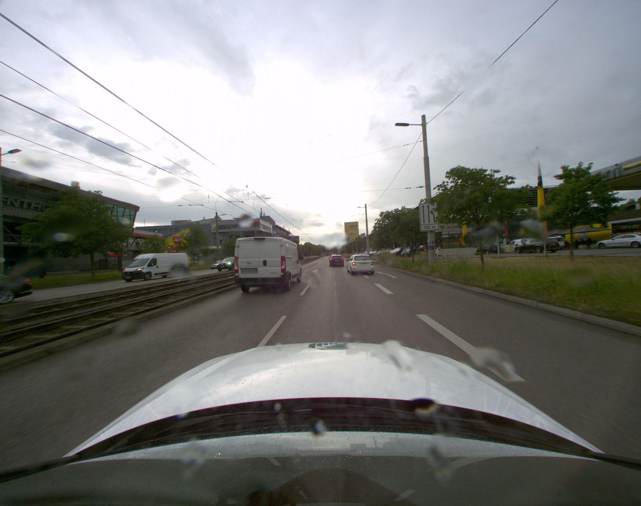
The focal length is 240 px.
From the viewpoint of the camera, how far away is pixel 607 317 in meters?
4.78

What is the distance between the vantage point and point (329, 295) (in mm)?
8602

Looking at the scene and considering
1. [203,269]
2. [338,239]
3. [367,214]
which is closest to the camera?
[203,269]

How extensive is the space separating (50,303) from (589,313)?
55.3 feet

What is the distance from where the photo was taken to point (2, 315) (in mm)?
7320

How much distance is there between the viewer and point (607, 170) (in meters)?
15.3

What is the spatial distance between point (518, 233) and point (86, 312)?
67.9m

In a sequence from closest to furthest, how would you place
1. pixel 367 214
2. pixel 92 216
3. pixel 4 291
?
pixel 4 291
pixel 92 216
pixel 367 214

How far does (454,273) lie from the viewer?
1217 centimetres

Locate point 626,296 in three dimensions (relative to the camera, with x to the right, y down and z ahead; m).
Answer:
(6.20, 0.90, 4.93)

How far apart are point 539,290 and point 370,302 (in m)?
4.77

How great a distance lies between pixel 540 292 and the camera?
6.73 metres

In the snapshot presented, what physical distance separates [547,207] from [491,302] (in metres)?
14.2

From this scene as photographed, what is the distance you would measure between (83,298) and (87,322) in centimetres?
570

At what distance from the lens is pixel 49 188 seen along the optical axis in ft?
127

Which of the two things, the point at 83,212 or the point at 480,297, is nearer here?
the point at 480,297

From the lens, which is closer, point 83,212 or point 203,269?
point 83,212

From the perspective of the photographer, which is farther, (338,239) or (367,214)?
(338,239)

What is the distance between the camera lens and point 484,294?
8.31 metres

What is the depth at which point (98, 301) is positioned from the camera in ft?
32.8

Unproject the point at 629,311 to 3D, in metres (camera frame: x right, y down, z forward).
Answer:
(5.87, 1.14, 4.62)

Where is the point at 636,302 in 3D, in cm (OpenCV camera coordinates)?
(623, 100, 480)

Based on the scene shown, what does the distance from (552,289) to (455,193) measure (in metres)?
5.69
